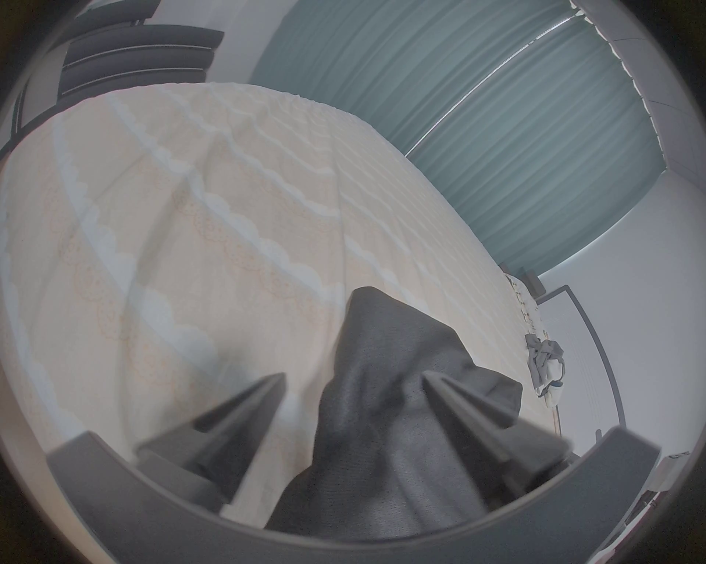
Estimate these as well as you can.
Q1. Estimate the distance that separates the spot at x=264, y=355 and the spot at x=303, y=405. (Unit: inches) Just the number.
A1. 1.3

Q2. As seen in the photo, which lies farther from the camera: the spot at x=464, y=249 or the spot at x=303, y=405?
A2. spot at x=464, y=249

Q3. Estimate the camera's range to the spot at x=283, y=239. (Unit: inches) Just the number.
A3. 5.2

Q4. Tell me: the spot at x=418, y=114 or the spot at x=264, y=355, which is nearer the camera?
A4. spot at x=264, y=355

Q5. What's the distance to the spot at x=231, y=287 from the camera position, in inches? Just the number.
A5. 3.6

